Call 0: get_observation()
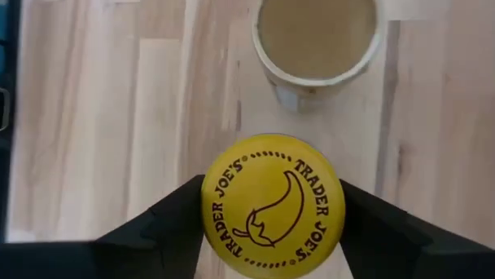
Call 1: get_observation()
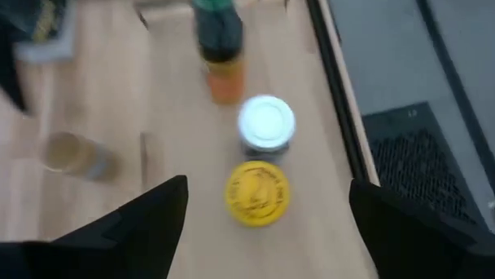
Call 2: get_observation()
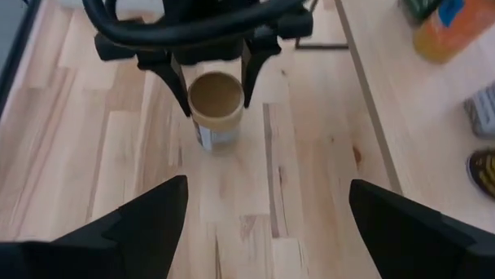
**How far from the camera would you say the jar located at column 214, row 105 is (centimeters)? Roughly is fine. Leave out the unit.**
28

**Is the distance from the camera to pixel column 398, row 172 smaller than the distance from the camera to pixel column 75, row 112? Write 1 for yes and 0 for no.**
1

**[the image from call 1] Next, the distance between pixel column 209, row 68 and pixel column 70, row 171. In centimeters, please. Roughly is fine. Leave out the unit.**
24

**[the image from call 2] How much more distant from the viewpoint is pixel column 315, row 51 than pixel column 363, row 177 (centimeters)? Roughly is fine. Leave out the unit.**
8

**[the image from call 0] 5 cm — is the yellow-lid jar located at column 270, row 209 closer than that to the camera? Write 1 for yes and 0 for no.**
0

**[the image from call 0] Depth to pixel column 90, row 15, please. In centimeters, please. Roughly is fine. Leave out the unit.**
27

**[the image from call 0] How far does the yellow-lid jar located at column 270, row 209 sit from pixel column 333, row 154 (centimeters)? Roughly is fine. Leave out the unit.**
16

